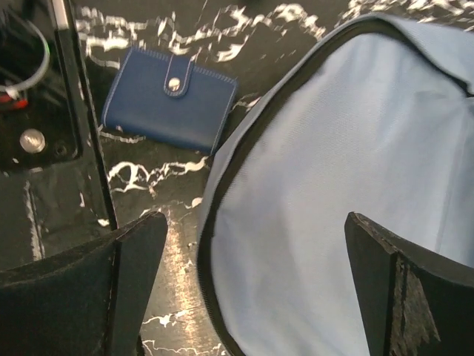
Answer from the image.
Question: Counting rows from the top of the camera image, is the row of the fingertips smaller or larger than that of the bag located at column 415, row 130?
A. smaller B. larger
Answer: B

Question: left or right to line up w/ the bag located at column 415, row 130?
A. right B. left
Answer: A

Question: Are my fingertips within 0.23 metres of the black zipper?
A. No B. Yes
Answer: B

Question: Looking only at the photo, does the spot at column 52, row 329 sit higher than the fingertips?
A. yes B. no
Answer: B

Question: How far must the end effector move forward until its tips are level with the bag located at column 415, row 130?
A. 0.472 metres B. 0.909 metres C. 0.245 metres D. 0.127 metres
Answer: D

